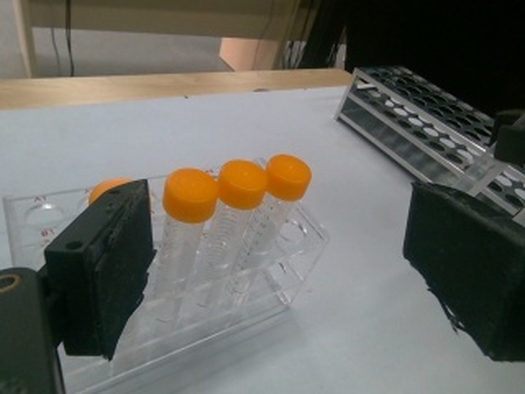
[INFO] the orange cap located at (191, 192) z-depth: 13.3 cm
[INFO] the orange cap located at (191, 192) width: 2.0 cm
